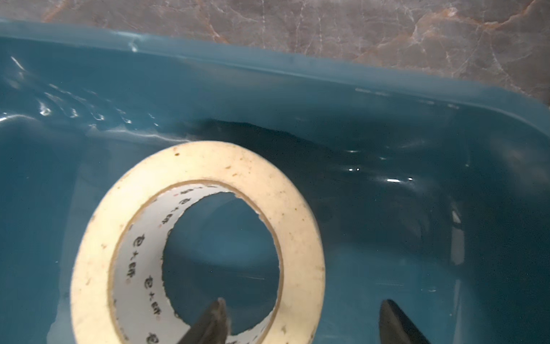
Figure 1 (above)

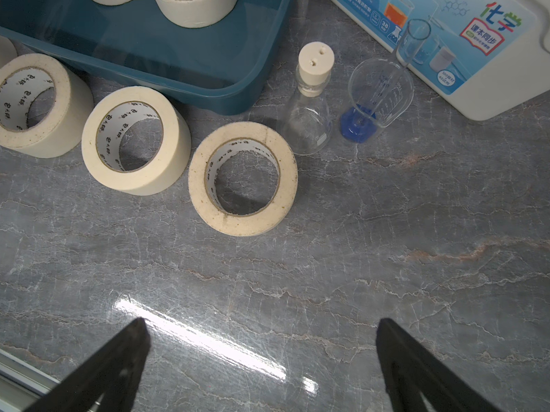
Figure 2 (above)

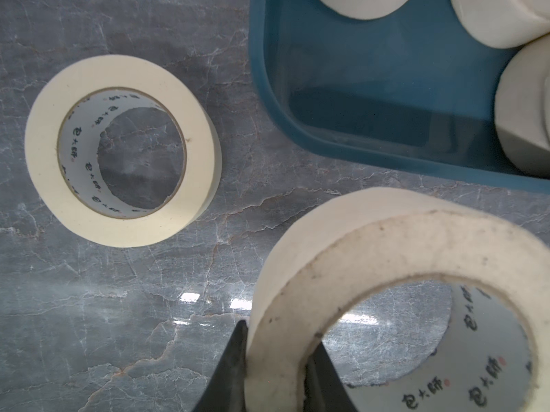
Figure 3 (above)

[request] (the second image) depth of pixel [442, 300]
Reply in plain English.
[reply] Roughly 25.8 centimetres from the viewpoint.
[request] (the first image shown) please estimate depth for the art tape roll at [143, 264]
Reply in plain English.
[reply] I'd estimate 13.9 centimetres.
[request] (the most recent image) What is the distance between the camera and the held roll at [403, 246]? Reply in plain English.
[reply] 6.6 centimetres from the camera.
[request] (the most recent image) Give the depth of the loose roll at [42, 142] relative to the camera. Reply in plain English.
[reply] Approximately 14.4 centimetres.
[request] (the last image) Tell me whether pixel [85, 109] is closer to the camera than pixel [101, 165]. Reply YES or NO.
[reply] YES.
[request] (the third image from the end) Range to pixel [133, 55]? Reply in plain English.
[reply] Looks like 10.9 centimetres.
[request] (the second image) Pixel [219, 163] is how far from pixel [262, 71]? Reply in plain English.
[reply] ~10.6 centimetres
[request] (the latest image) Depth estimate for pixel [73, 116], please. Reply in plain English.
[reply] 14.6 centimetres.
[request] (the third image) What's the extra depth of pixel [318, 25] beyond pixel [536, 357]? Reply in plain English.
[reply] About 10.5 centimetres.
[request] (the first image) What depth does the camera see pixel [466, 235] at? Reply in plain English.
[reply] About 11.8 centimetres from the camera.
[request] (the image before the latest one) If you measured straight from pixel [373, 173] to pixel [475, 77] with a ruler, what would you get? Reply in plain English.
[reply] Roughly 12.1 centimetres.
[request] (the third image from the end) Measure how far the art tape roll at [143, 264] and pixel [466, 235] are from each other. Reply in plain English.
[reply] They're about 17.3 centimetres apart.
